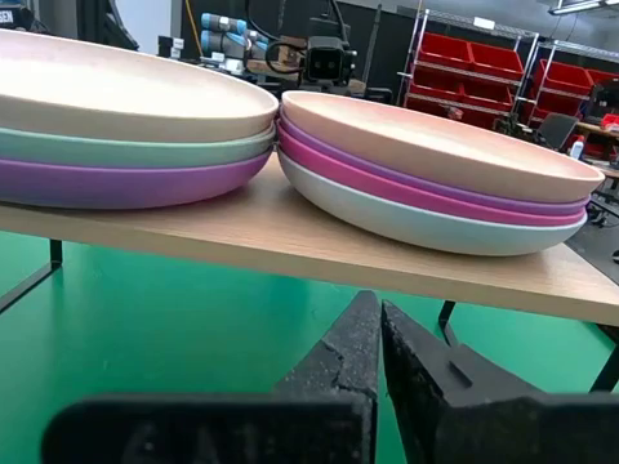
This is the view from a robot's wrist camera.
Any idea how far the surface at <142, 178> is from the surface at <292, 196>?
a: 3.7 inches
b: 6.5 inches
a
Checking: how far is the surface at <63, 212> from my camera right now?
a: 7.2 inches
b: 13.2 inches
a
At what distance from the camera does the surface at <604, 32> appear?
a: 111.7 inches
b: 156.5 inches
b
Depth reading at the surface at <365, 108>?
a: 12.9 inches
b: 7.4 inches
a
